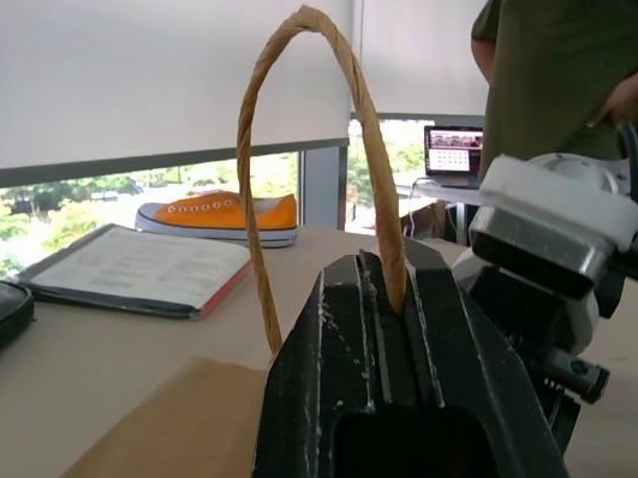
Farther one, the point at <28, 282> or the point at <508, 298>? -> point at <28, 282>
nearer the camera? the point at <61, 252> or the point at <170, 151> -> point at <61, 252>
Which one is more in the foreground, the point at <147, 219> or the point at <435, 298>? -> point at <435, 298>
